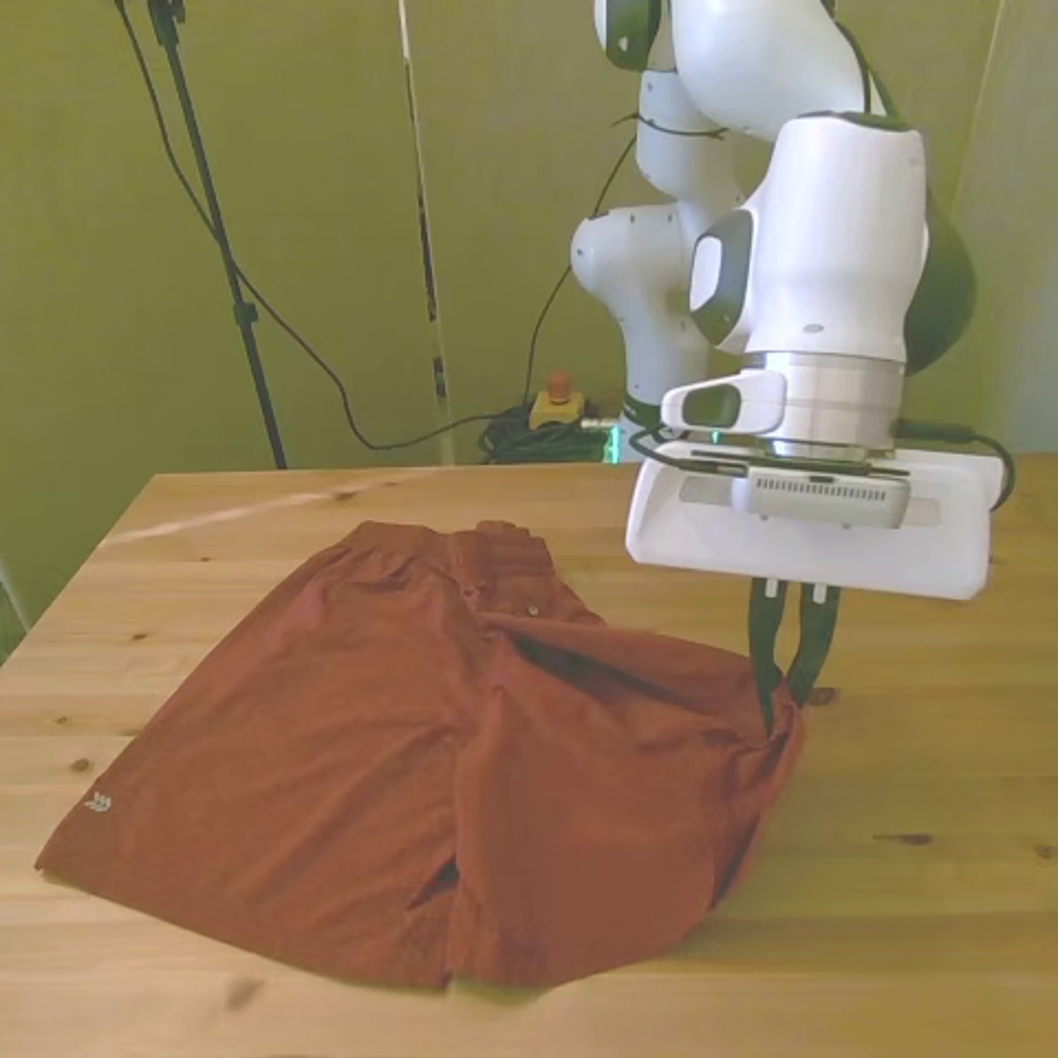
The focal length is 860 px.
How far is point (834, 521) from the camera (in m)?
0.482
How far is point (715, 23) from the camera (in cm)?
60.8
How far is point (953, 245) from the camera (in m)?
0.539
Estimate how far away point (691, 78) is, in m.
0.640
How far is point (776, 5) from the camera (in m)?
0.601
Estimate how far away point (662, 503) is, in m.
0.500
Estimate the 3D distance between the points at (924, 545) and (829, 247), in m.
0.168
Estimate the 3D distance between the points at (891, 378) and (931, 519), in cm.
8.2
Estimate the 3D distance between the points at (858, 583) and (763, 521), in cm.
6.2
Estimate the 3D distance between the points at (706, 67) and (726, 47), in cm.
2.0
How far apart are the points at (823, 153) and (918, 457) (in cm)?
17.0
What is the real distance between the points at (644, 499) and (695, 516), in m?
0.031
